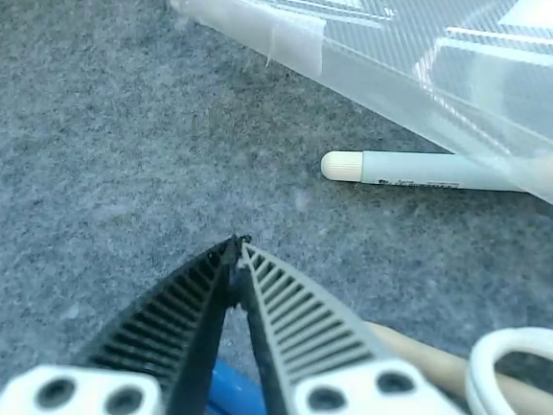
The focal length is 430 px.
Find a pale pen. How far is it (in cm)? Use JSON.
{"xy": [404, 172], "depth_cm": 17.8}
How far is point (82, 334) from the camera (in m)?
0.173
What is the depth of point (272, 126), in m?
0.198
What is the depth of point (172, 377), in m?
0.082
